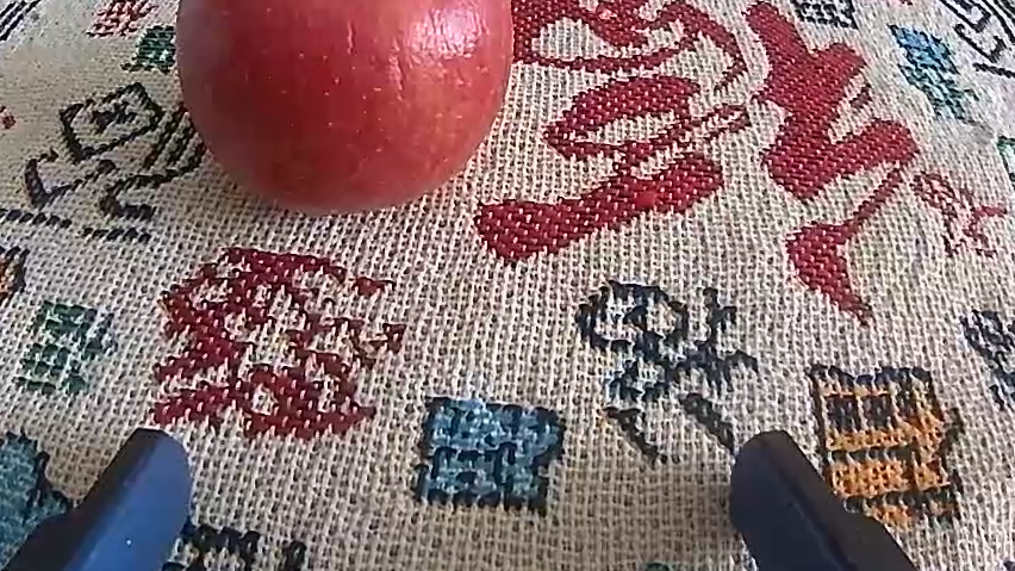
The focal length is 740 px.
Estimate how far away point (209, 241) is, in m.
0.14
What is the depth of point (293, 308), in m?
0.13
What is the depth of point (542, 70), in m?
0.18
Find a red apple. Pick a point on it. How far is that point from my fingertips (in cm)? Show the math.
Where the fingertips would meet: pixel (463, 439), depth ~ 12.9 cm
Red apple: pixel (342, 32), depth ~ 11.3 cm
Ahead = object depth - fingertip depth = 11.3 - 12.9 = -1.6 cm
Right of the fingertips ~ -1.9 cm
Down from the fingertips ~ -6.9 cm
Total distance = sqrt(ahead**2 + right**2 + down**2) = sqrt((-1.6)**2 + (-1.9)**2 + (-6.9)**2) = 7.3 cm
